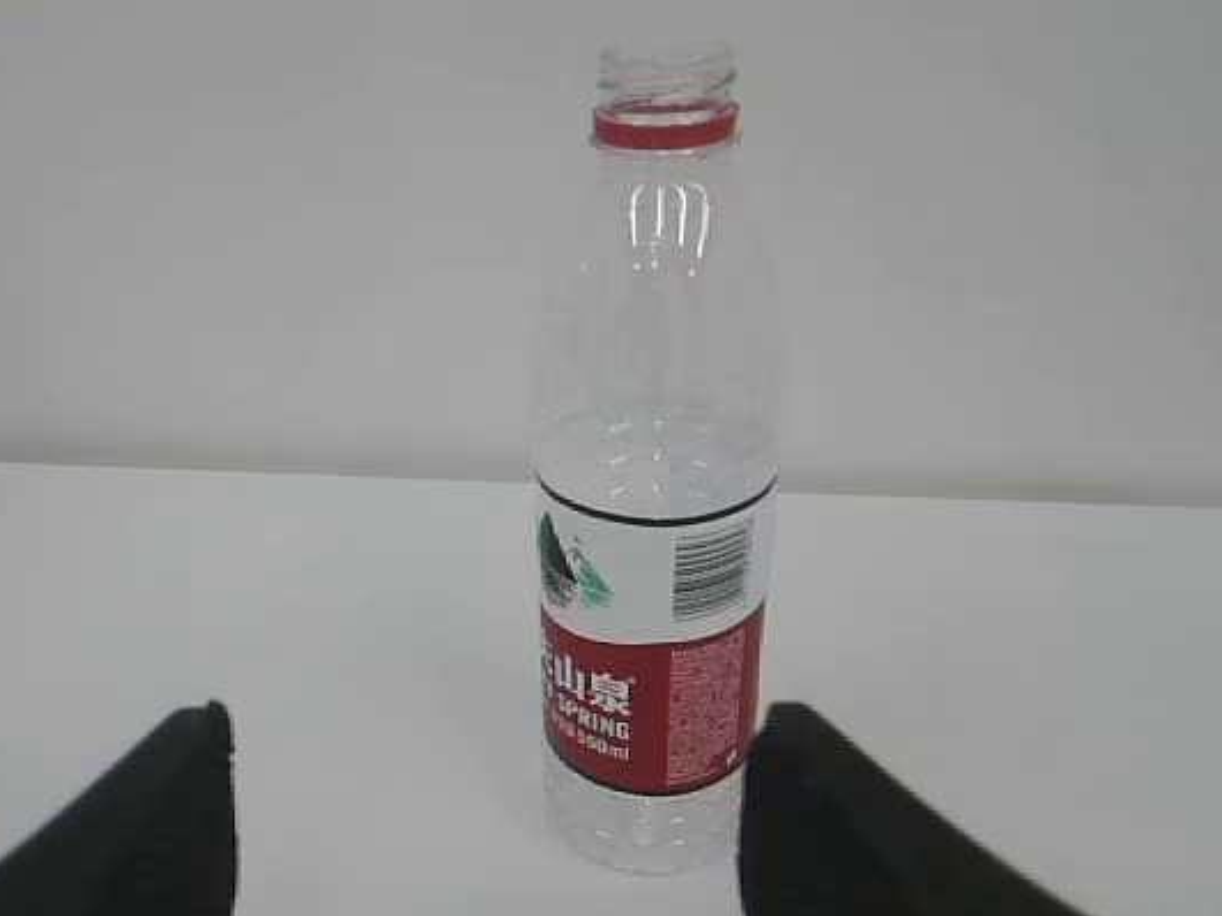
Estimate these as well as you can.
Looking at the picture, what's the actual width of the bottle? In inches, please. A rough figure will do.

2 inches.

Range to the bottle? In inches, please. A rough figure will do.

10 inches.

